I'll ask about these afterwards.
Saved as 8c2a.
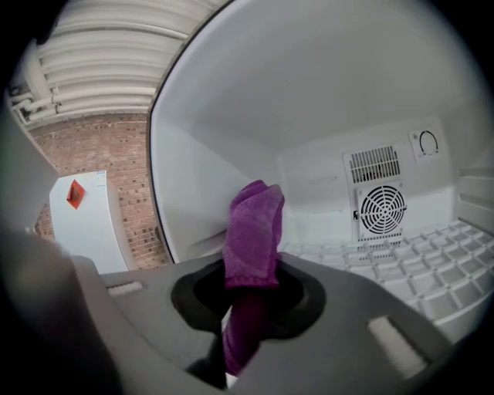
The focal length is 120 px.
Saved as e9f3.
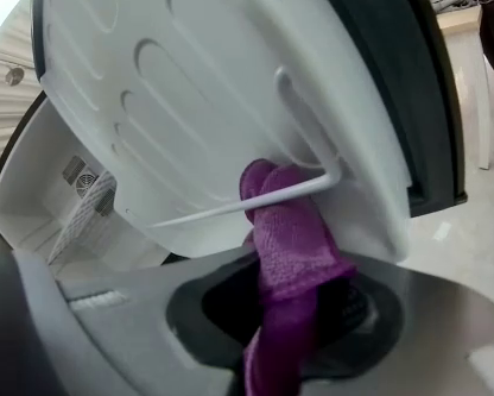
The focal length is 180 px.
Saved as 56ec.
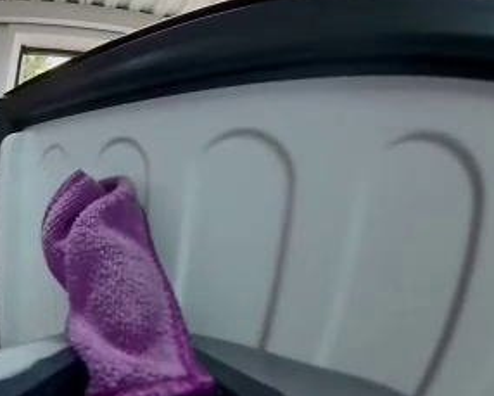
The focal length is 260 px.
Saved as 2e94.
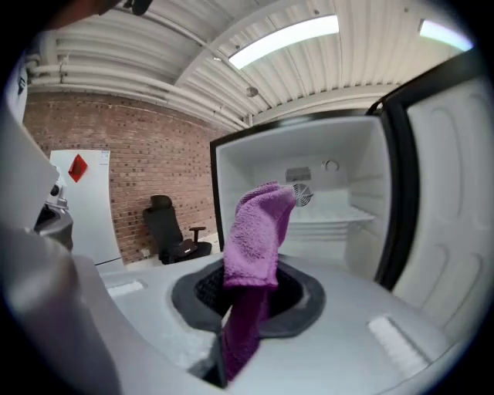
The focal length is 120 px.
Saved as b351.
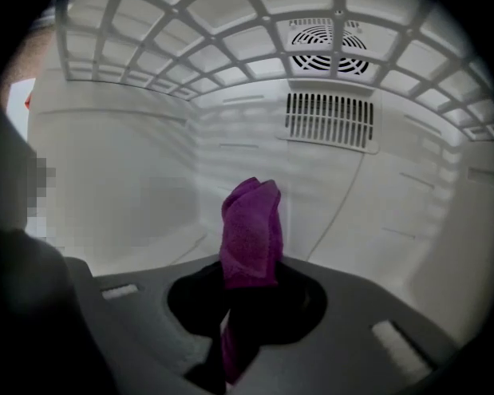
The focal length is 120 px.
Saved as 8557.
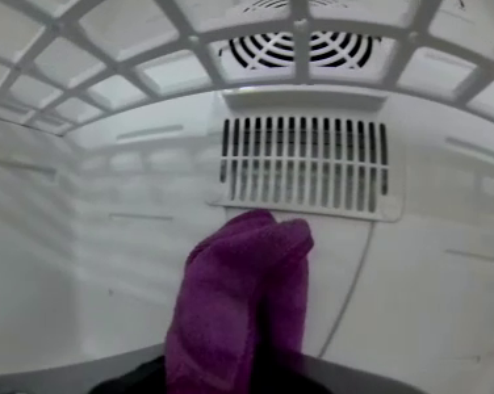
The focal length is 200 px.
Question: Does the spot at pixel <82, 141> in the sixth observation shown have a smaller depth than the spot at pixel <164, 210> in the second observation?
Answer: Yep

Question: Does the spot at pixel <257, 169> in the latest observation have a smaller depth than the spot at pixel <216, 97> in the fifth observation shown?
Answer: Yep

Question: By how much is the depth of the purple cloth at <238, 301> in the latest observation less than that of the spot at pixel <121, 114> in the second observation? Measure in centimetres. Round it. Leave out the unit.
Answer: 8

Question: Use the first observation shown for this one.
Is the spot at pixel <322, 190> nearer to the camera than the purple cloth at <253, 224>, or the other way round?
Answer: purple cloth at <253, 224>

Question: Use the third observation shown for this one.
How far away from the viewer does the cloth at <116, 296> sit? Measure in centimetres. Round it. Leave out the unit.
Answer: 7

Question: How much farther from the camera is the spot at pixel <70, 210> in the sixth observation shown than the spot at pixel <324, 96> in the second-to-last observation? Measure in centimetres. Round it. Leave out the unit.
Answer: 4

